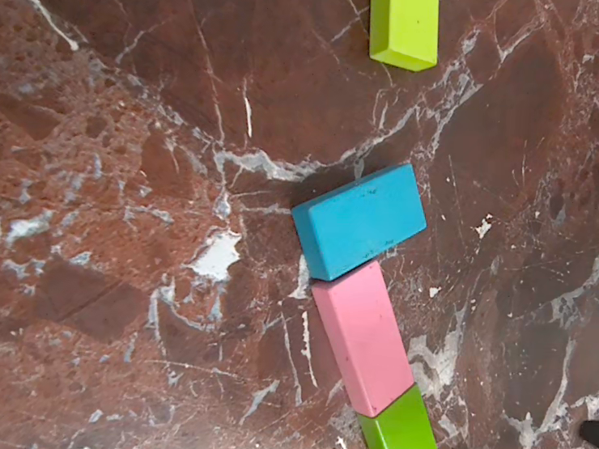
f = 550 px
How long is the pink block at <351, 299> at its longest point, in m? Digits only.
0.060
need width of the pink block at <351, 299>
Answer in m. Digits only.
0.032
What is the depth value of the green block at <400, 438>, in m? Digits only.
0.253
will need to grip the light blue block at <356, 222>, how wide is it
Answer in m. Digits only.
0.032
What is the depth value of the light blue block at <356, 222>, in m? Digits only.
0.230
